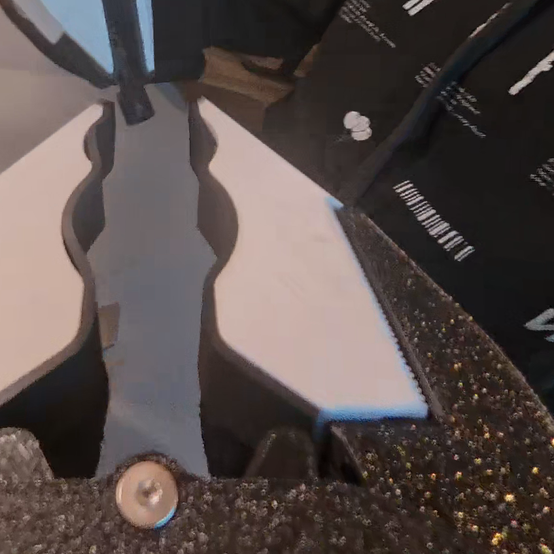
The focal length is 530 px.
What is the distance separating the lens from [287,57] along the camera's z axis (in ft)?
1.370

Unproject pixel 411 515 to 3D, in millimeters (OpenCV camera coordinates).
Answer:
(12, 22, 61)

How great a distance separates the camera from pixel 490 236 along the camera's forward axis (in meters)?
0.266

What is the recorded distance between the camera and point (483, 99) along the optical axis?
27.1cm

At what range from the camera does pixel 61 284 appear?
0.077 metres

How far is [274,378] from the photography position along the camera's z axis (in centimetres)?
7.3

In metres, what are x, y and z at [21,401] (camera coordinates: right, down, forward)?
(-0.032, 0.015, 0.065)

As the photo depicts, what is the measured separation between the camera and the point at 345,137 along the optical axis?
31.7 cm

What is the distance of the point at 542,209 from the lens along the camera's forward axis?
0.838 ft

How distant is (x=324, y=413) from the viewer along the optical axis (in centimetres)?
7.1

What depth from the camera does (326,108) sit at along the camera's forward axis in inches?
12.84
